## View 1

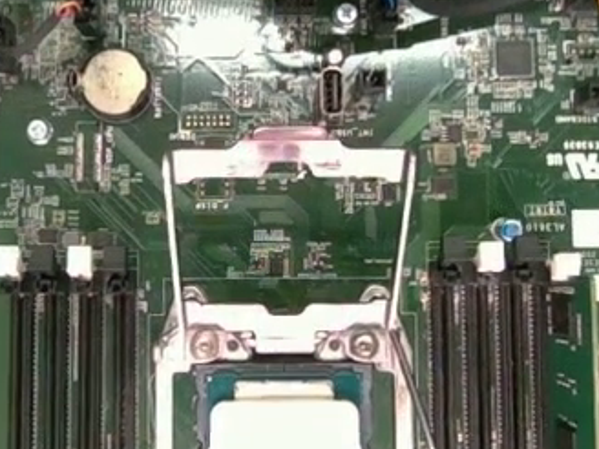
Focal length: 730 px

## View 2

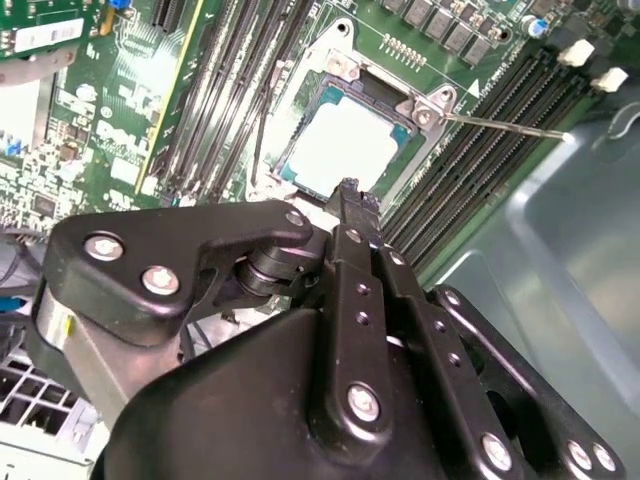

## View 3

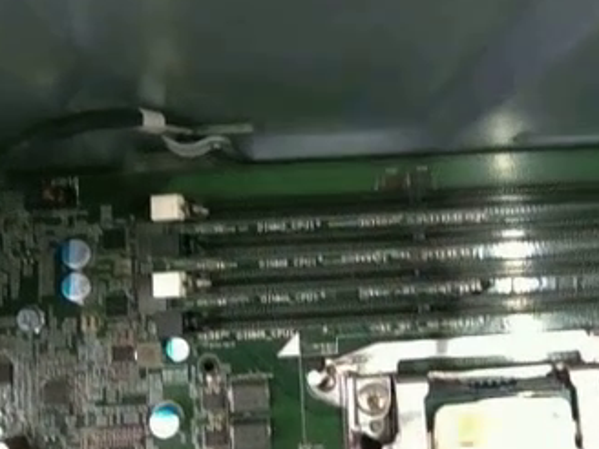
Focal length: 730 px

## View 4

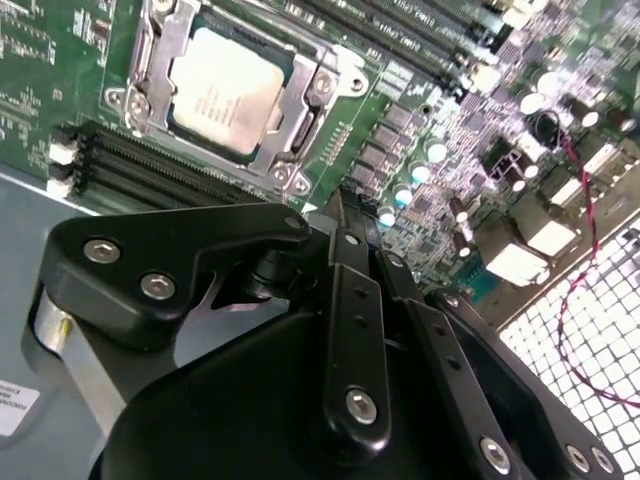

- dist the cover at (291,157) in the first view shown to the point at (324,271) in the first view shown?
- 3.5 centimeters
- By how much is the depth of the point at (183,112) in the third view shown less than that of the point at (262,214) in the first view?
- 5.4 centimeters
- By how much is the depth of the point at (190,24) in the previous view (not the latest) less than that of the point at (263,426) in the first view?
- 9.6 centimeters
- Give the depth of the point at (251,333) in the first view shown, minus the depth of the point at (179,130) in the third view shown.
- 3.6 centimeters
